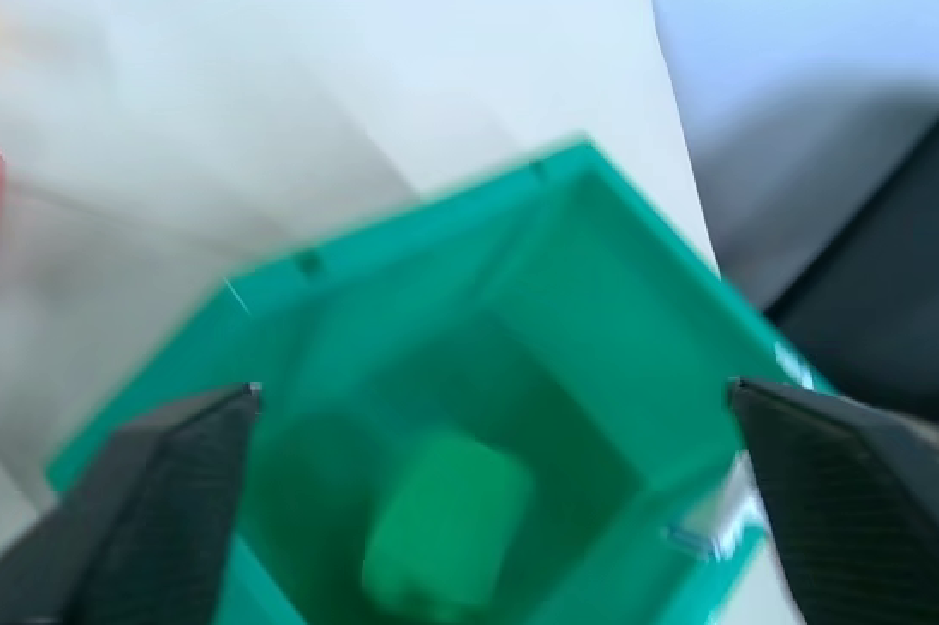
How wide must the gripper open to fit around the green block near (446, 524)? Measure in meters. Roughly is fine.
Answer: About 0.04 m.
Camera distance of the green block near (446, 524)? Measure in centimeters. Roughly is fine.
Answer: About 21 cm.
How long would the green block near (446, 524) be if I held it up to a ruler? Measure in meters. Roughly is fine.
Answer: About 0.06 m.
